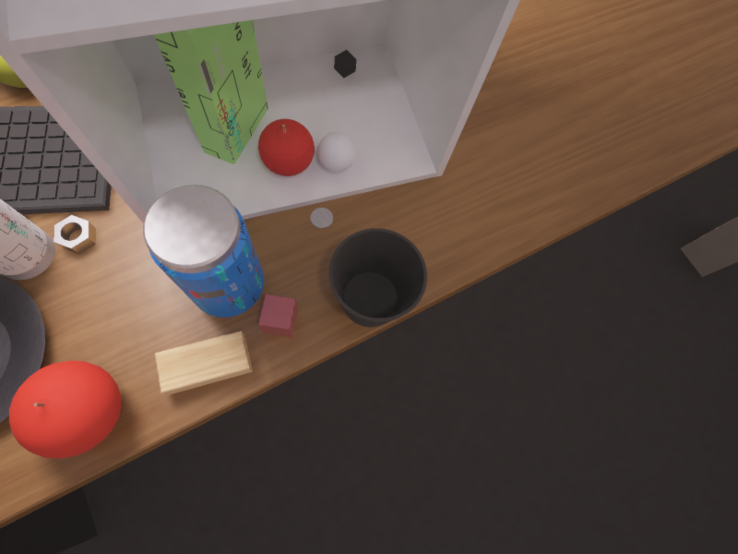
the box near (x=218, y=83)/the coin near (x=321, y=218) farther from lens	coin
depth to the nut near (x=71, y=226) (centimeters)	47.6
the spot at (x=278, y=335) camera distance (centimeters)	46.6
viewer distance to the spot at (x=239, y=415) (centimeters)	122.1
depth order the spot at (x=196, y=289) vs the spot at (x=259, y=20) - farther	spot at (x=259, y=20)
